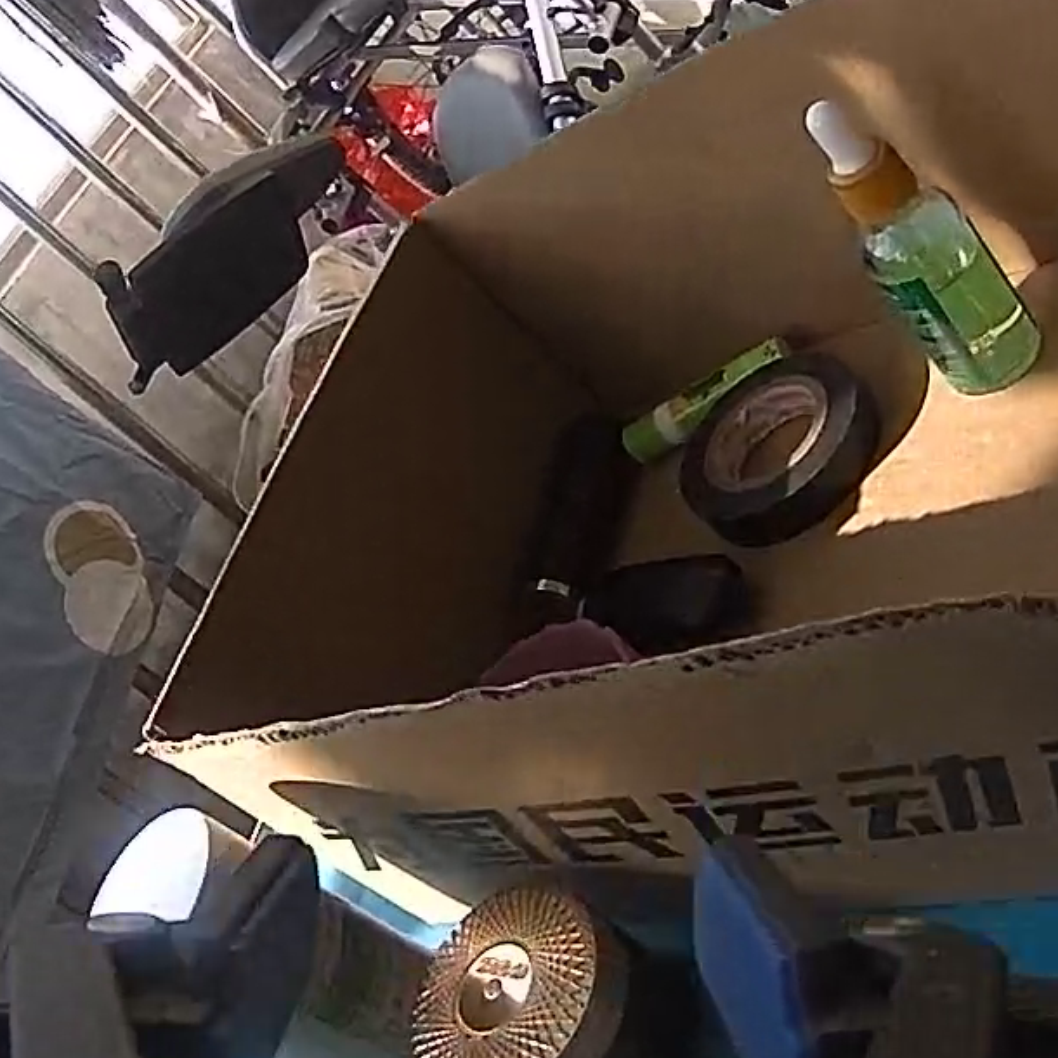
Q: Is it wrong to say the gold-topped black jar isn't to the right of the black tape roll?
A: no
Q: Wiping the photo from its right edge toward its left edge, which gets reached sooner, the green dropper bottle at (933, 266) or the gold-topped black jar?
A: the green dropper bottle
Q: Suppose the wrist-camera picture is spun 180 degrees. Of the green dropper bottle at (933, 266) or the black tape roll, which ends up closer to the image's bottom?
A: the green dropper bottle
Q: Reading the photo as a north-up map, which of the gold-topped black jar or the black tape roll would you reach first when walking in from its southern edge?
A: the gold-topped black jar
